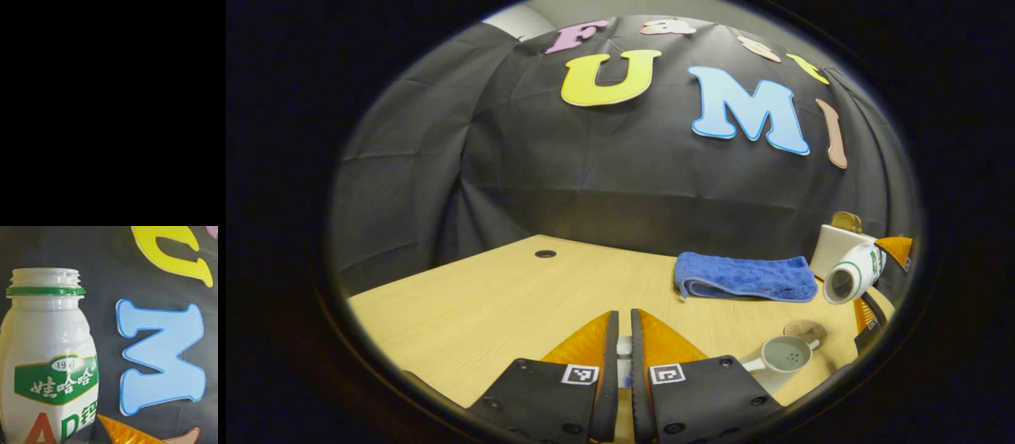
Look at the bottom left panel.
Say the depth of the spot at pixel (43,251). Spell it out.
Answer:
fifty-one centimetres
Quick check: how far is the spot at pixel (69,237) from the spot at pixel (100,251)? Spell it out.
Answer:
ten centimetres
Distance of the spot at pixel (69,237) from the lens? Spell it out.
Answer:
fifty-four centimetres
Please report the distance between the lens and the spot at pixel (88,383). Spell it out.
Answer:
eleven centimetres
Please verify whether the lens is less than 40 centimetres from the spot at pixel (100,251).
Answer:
no
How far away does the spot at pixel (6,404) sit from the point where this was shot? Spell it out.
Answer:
ten centimetres
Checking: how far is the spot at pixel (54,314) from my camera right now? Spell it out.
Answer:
ten centimetres
